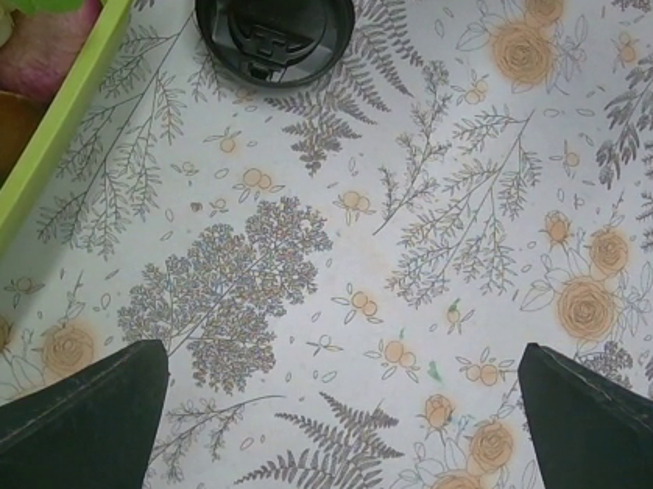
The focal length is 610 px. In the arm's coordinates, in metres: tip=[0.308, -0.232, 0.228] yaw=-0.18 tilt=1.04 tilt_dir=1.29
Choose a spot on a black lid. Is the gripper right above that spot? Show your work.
Black lid: at (273, 5)
Where the gripper would land: (282, 370)
Error right in the image ≈ -0.012 m
Error up in the image ≈ 0.218 m
Image right, in the arm's axes = (cos(yaw), sin(yaw)) = (cos(-0.18), sin(-0.18)) = (0.984, -0.179)
Image up, in the arm's axes = (-sin(yaw), cos(yaw)) = (0.179, 0.984)
Move = error right × image right + error up × image up = -0.012 × (0.984, -0.179) + 0.218 × (0.179, 0.984) = (0.027, 0.217) m
Goal = tip + move = (0.308, -0.232) + (0.027, 0.217) = (0.335, -0.015) m
Distance to move = √(0.027² + 0.217²) = 0.219 m
Lined up (within 0.02 m)? 0.219 ≥ 0.02, so no
